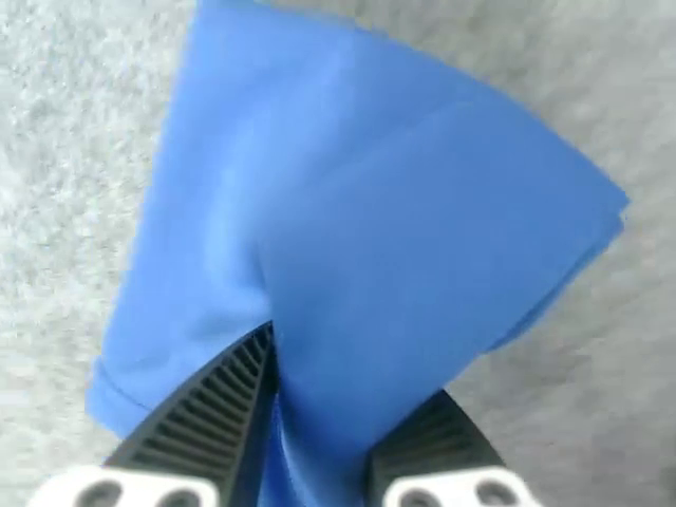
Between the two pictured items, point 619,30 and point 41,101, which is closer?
point 619,30

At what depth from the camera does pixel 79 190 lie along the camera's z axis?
19.6cm

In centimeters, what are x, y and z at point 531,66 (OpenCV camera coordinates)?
(6.2, -6.4, 16.3)

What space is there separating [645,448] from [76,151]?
245 mm

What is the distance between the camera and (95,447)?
20.7 centimetres

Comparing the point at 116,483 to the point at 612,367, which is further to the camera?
the point at 612,367

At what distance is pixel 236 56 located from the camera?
164 mm

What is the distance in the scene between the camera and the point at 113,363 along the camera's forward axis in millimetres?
194

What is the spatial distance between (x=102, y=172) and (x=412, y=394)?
6.21 inches

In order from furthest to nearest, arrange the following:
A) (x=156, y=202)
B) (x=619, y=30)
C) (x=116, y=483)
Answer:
(x=156, y=202)
(x=619, y=30)
(x=116, y=483)

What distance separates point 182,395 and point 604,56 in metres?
0.164

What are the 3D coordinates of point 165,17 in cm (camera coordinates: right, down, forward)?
(-7.0, -9.0, 18.2)

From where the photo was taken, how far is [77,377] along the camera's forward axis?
205 mm

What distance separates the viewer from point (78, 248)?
19.9cm

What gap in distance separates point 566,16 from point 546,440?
14.8cm

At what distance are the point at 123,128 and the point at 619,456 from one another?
225 mm

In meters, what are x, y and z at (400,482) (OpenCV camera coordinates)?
(0.008, 0.036, 0.076)

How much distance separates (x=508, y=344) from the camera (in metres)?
0.173

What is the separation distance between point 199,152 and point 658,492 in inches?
8.15

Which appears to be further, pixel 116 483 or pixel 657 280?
pixel 657 280

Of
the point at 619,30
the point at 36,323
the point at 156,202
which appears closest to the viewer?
the point at 619,30

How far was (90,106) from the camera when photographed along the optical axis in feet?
0.627

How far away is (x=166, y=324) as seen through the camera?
18.1 centimetres
